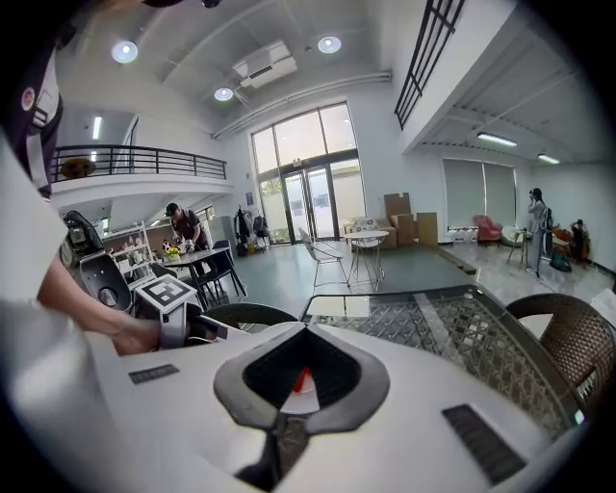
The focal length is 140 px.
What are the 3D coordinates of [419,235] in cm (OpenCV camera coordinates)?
(270.2, -41.5, 304.1)

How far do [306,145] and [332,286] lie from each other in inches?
154.60

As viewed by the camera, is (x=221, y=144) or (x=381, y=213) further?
(x=221, y=144)

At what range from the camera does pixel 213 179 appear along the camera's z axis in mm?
3671

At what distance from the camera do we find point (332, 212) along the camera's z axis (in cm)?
395.9

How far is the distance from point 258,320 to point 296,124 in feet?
16.358

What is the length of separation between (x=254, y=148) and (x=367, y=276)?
4973mm

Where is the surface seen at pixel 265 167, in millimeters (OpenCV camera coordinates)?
(-1360, -2684, 4093)

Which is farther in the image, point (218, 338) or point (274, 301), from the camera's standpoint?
point (274, 301)

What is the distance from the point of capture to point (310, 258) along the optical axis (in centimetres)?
296.7

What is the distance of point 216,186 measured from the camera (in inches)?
151.72

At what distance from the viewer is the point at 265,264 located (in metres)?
3.075

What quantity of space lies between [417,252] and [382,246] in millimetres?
678

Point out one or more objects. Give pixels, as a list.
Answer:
- strawberry (300, 380)

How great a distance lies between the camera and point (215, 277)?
1513 mm

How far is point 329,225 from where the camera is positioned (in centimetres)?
412.7

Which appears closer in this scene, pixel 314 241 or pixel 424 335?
pixel 424 335

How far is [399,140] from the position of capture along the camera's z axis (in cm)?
261.4
